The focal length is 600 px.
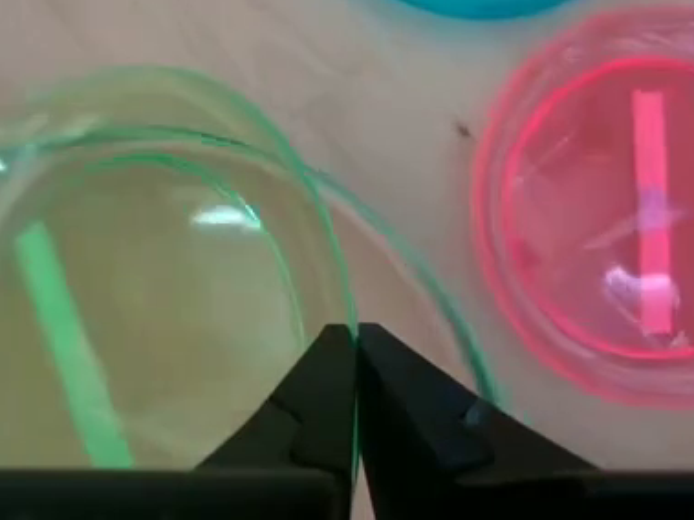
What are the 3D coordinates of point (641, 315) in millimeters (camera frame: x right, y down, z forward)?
(118, 22, 251)

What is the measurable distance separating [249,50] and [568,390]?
189 mm

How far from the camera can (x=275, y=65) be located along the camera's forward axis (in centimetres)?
23.8

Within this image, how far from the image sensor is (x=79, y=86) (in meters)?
0.229

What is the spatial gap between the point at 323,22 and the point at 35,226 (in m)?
0.140

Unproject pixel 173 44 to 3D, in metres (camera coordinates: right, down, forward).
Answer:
(-0.071, -0.088, 0.234)

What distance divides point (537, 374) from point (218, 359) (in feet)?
0.421

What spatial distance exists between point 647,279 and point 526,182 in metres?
0.062

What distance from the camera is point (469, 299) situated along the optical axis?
24.7cm

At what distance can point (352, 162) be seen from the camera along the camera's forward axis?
0.242 meters

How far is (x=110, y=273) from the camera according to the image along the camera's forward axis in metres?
0.213

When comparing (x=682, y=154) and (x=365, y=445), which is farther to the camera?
(x=682, y=154)

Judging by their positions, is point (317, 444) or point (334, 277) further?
point (334, 277)

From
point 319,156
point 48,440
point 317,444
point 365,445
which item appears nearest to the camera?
point 317,444

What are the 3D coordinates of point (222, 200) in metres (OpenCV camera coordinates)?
(-0.047, -0.022, 0.220)

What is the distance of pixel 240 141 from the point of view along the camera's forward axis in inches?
9.16

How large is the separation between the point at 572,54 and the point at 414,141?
0.074m

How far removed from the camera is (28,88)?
227 millimetres

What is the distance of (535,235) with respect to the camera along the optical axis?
248mm

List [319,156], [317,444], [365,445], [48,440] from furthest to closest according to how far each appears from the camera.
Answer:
[319,156] → [48,440] → [365,445] → [317,444]

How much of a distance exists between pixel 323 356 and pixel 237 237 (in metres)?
0.137

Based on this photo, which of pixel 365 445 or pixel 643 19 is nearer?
pixel 365 445

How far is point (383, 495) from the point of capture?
85 millimetres
